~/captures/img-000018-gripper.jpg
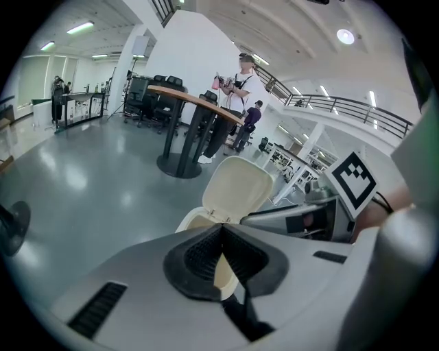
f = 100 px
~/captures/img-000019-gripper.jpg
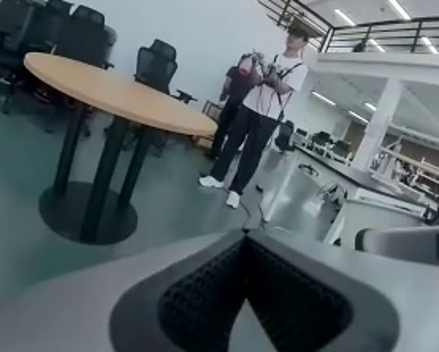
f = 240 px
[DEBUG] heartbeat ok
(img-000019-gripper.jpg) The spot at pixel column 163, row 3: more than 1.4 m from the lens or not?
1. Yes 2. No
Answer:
1. Yes
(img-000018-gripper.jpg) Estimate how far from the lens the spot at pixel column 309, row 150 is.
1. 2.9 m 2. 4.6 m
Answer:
1. 2.9 m
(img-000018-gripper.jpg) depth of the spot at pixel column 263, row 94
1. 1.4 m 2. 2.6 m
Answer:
2. 2.6 m
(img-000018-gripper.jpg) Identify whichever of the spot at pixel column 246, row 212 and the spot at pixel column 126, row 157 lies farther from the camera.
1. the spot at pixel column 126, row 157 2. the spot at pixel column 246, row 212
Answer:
1. the spot at pixel column 126, row 157
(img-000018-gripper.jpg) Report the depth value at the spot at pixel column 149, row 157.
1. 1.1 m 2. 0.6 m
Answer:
1. 1.1 m
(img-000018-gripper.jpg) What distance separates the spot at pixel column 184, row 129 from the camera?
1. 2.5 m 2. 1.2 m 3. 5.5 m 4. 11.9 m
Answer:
1. 2.5 m
